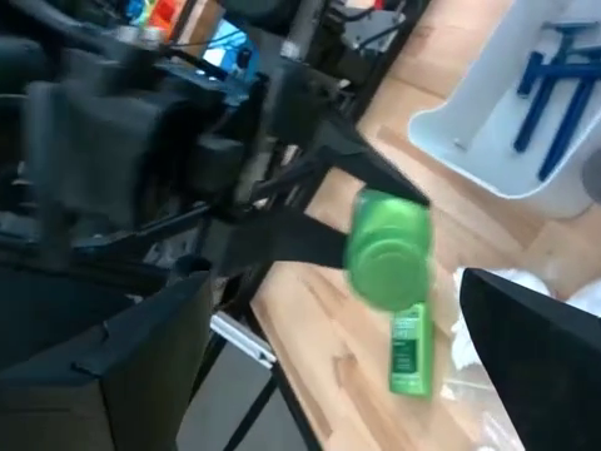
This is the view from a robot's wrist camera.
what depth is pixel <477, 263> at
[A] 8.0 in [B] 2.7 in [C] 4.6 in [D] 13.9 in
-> D
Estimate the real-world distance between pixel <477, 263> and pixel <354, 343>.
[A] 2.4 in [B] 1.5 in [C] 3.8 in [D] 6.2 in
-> D
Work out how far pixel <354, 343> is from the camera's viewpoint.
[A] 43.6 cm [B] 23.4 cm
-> A
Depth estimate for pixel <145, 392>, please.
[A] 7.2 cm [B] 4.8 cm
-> A
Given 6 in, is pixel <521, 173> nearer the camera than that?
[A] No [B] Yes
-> A
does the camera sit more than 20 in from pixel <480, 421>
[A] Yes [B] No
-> B
